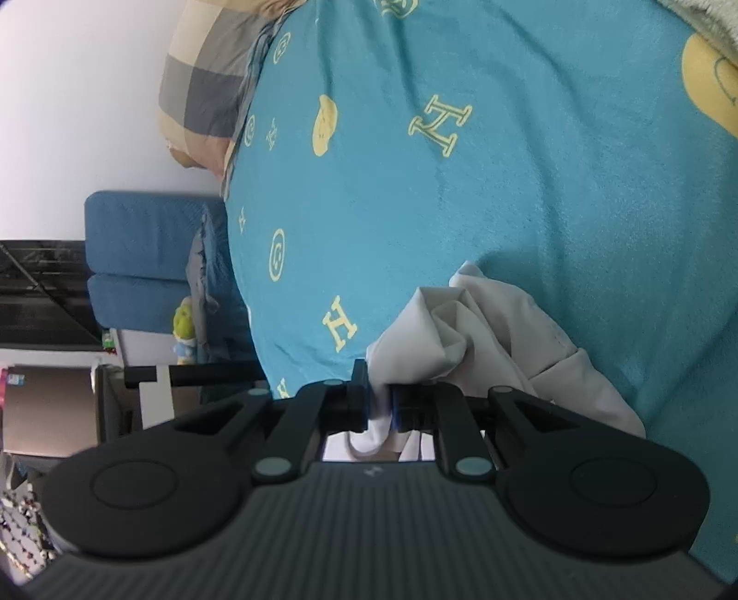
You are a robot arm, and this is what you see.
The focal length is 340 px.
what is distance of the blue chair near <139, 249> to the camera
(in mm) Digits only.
1094
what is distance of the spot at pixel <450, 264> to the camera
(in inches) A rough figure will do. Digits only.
8
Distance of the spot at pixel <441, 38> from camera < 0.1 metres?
no
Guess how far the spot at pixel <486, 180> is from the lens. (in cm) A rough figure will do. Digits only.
19
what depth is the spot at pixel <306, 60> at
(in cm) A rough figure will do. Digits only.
42
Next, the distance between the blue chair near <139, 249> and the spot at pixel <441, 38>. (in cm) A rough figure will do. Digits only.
130
